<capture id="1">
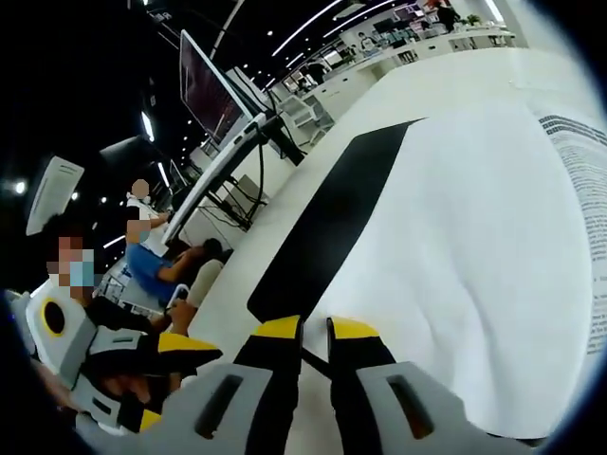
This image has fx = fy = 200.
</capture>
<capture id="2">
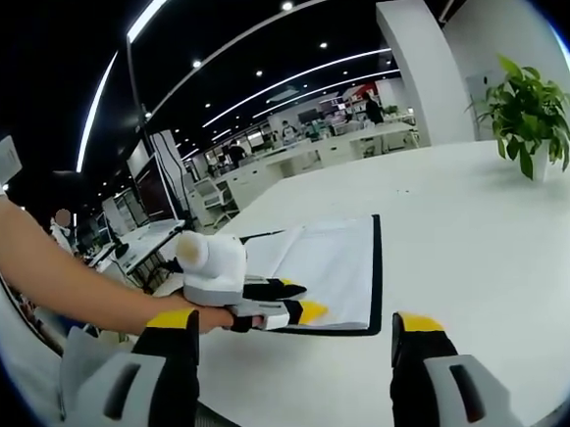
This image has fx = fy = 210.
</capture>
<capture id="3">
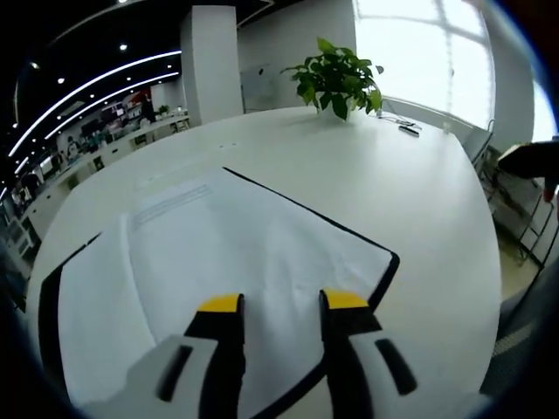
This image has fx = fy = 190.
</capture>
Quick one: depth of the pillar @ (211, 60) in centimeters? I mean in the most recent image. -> approximately 183.6cm
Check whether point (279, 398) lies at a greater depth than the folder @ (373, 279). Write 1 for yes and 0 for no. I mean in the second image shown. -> 0
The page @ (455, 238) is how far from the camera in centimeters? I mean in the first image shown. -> approximately 10.6cm
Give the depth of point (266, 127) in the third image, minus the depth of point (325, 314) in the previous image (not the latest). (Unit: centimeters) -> 35.3cm
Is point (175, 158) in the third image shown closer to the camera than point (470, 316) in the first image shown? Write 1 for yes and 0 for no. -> 0
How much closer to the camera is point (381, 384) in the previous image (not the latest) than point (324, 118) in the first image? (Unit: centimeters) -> 254.8cm
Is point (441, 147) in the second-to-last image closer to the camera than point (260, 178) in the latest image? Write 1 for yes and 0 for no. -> 0
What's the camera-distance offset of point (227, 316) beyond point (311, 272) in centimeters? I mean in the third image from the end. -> approximately 4.7cm
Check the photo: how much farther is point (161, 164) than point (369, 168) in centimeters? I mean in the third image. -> approximately 10.0cm
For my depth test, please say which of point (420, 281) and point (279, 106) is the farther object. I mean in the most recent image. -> point (279, 106)
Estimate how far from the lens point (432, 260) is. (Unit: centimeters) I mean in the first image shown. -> approximately 11.1cm
